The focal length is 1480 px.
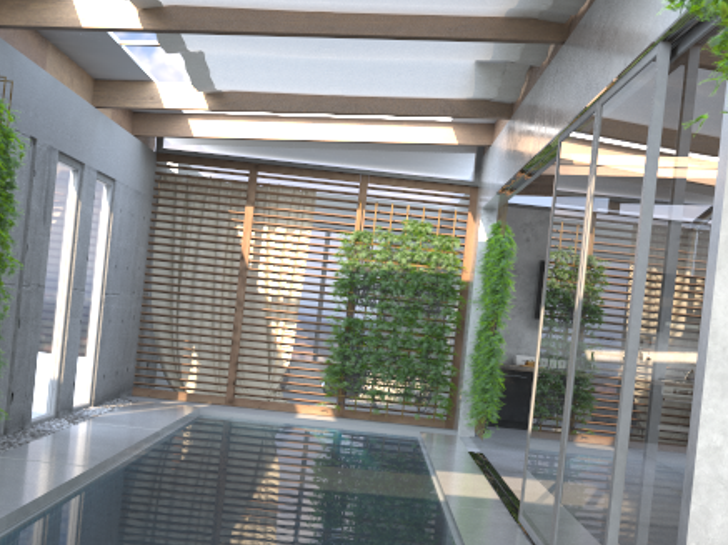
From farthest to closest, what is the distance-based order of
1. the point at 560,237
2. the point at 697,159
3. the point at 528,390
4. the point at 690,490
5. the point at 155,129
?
the point at 528,390 > the point at 155,129 > the point at 560,237 > the point at 697,159 > the point at 690,490

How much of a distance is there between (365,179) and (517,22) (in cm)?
813

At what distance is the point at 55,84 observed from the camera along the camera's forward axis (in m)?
12.8

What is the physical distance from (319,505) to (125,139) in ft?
23.2

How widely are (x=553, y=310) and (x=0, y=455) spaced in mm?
4279

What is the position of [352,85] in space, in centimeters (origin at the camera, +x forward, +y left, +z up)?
(1393, 11, 174)

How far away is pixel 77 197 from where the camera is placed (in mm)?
14328

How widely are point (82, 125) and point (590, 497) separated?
812 cm

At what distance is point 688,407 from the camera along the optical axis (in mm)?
5747

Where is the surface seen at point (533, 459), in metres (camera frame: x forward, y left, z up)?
(9.89, -1.15, -1.26)

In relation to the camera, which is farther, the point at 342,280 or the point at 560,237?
the point at 342,280

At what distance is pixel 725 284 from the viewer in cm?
514

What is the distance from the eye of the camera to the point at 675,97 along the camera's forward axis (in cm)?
674

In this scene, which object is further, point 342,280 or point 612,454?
point 342,280

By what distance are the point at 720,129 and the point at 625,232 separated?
4.90 feet

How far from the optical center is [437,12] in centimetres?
1060

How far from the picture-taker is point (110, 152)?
15648 mm

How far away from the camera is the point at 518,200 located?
20.4m

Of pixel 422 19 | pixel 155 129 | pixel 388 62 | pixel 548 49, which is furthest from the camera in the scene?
pixel 155 129

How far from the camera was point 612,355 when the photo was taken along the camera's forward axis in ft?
23.6

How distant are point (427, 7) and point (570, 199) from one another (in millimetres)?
1891

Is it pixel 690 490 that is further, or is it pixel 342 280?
pixel 342 280

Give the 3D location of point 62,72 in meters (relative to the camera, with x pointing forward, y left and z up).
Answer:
(13.48, 2.72, 1.80)
